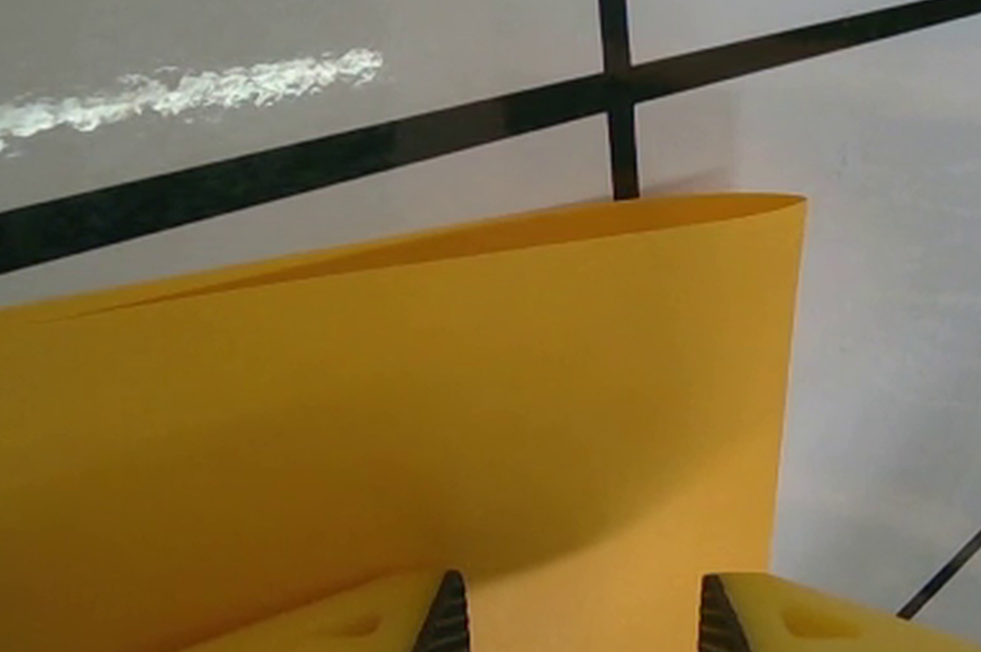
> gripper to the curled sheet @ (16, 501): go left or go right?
left
